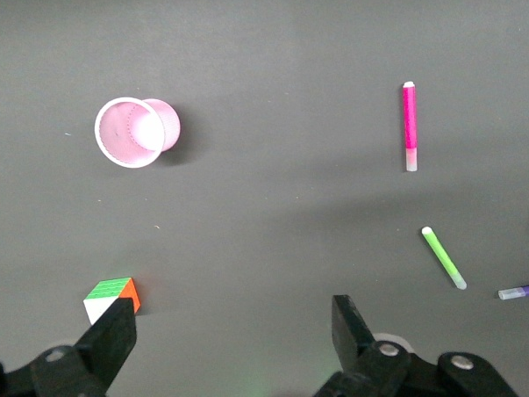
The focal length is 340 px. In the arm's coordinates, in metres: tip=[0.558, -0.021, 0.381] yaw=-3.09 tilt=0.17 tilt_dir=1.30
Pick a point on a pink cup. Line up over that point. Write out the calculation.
Pink cup: pixel (135, 129)
Spot straight below the gripper: (262, 169)
Error right in the picture ≈ -0.187 m
Error up in the picture ≈ 0.066 m
Picture right, in the arm's axes = (cos(yaw), sin(yaw)) = (cos(-3.09), sin(-3.09)) = (-0.999, -0.052)
Picture up, in the arm's axes = (-sin(yaw), cos(yaw)) = (0.052, -0.999)
Move = error right · picture right + error up · picture up = -0.187 · (-0.999, -0.052) + 0.066 · (0.052, -0.999) = (0.190, -0.056) m
Goal = tip + move = (0.558, -0.021) + (0.190, -0.056) = (0.748, -0.077) m
Distance to move = √(0.190² + (-0.056)²) = 0.198 m
Lined up before moving (within 0.02 m)? 0.198 ≥ 0.02, so no
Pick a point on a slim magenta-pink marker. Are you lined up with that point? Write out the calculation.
Slim magenta-pink marker: pixel (410, 103)
Spot straight below the gripper: (262, 169)
Error right in the picture ≈ 0.215 m
Error up in the picture ≈ 0.098 m
Picture right, in the arm's axes = (cos(yaw), sin(yaw)) = (cos(-3.09), sin(-3.09)) = (-0.999, -0.052)
Picture up, in the arm's axes = (-sin(yaw), cos(yaw)) = (0.052, -0.999)
Move = error right · picture right + error up · picture up = 0.215 · (-0.999, -0.052) + 0.098 · (0.052, -0.999) = (-0.210, -0.109) m
Goal = tip + move = (0.558, -0.021) + (-0.210, -0.109) = (0.348, -0.130) m
Distance to move = √((-0.210)² + (-0.109)²) = 0.237 m
Lined up (within 0.02 m)? 0.237 ≥ 0.02, so no
